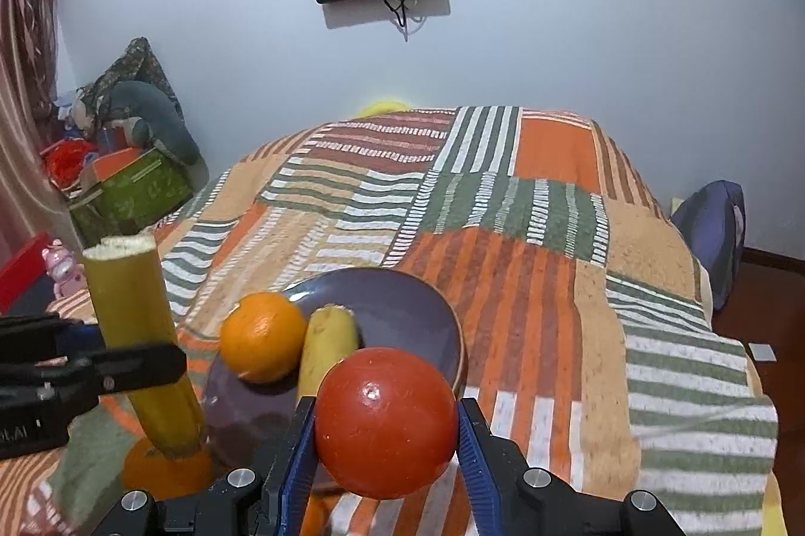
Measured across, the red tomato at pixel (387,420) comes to 4.1 centimeters.
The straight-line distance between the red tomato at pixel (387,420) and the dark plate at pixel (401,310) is 18.3 centimeters.
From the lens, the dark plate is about 27.3 centimeters away.
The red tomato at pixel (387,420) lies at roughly 9.4 centimeters from the camera.
